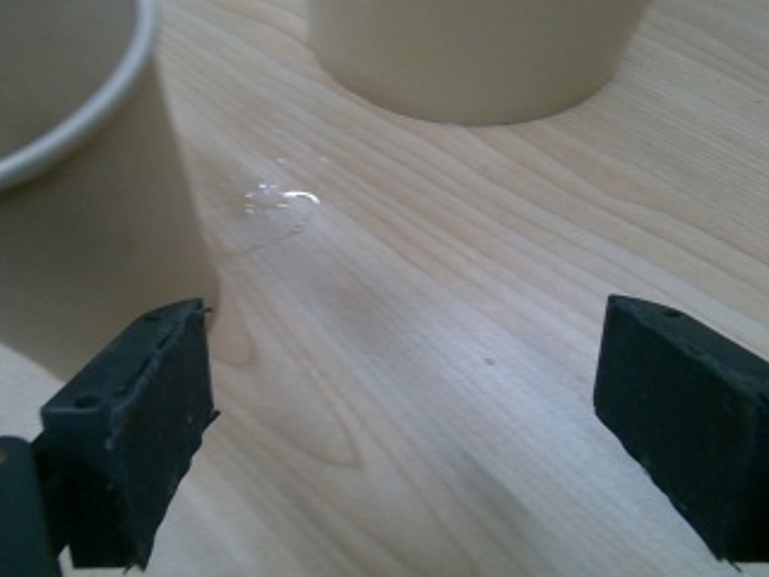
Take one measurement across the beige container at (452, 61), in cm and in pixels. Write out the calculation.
Actual size ≈ 11.1 cm
Edge pixels: (323, 62), (616, 62)
Size in pixels = 616 - 323 = 293 px
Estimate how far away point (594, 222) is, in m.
0.169
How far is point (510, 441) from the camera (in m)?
0.132
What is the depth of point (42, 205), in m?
0.081
